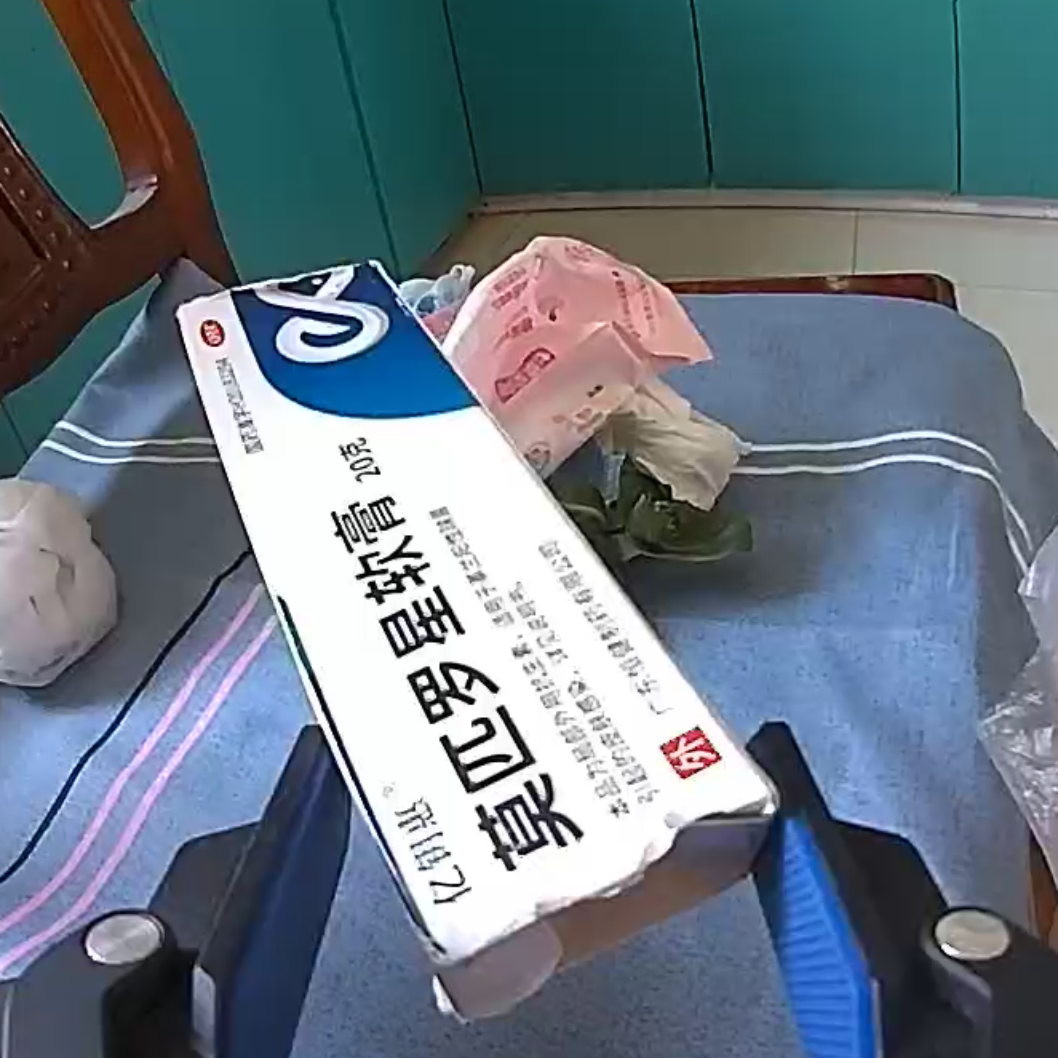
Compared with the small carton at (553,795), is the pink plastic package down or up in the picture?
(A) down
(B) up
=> B
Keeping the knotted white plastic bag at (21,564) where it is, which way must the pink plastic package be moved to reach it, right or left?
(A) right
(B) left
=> B
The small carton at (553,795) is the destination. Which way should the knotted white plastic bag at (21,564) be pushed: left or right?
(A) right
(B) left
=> A
